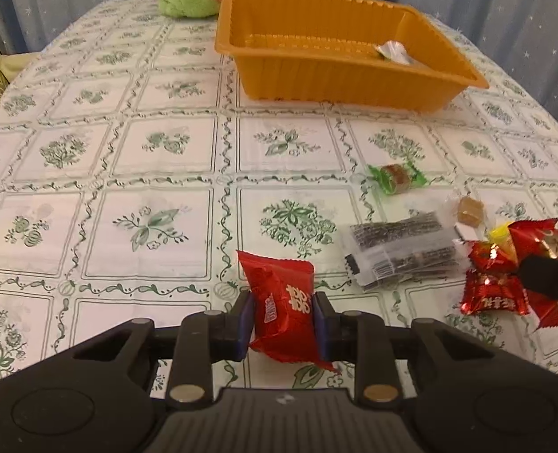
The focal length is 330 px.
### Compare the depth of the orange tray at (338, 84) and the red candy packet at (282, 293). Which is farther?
the orange tray

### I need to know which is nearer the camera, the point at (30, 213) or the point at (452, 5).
the point at (30, 213)

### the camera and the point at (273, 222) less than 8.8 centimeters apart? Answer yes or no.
no

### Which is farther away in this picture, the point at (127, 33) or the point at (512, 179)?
the point at (127, 33)

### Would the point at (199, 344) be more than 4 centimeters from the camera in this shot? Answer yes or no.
yes

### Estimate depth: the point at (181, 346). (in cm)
8.0 centimeters

